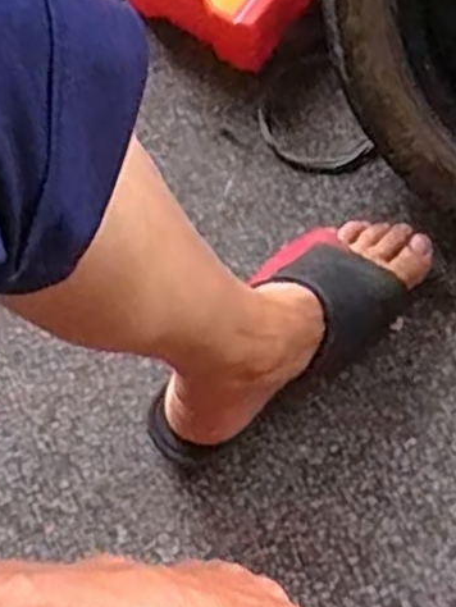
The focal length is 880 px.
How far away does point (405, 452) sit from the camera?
621 millimetres

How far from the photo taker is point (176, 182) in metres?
0.70

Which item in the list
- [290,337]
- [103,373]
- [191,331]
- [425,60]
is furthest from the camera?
[103,373]

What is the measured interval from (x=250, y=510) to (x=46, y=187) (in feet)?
1.24

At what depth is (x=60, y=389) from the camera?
646 mm

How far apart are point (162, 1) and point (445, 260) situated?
300 millimetres

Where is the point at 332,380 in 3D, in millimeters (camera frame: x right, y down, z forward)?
(75, 56, 638)

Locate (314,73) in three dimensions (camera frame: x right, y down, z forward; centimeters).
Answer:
(7.0, -18.7, 70.6)

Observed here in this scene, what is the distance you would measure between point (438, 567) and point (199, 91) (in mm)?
407

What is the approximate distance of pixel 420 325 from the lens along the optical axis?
646 mm

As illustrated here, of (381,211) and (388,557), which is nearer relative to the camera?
(388,557)

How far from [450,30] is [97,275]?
0.35 meters

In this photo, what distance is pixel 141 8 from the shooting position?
69.5 cm

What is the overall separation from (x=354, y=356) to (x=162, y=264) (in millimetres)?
280

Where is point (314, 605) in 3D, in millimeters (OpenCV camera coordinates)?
(58, 201, 597)

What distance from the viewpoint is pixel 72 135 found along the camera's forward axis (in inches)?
11.50

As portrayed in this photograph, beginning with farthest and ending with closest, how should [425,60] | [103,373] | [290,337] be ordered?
[103,373]
[425,60]
[290,337]

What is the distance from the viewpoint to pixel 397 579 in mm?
600

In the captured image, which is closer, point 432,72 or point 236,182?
point 432,72

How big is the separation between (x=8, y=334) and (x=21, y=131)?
0.41 meters

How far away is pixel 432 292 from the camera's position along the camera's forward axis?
652 mm

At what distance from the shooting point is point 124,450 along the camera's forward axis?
630 millimetres

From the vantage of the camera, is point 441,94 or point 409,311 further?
point 409,311
